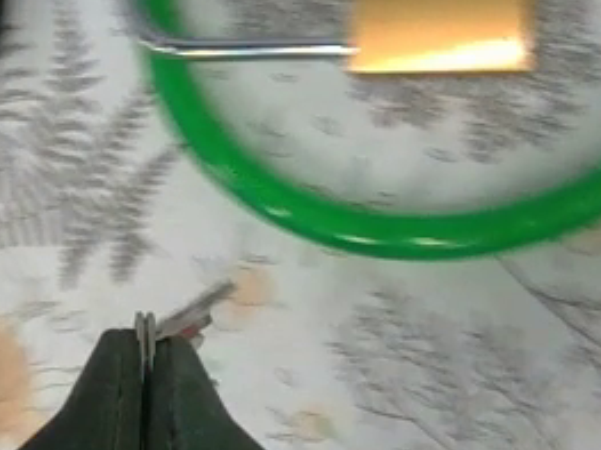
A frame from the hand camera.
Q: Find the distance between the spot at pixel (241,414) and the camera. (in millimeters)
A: about 282mm
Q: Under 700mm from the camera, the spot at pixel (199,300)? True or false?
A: true
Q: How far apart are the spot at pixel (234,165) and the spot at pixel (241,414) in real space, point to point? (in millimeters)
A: about 71mm
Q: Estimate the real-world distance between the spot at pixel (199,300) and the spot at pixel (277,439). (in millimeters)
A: about 46mm
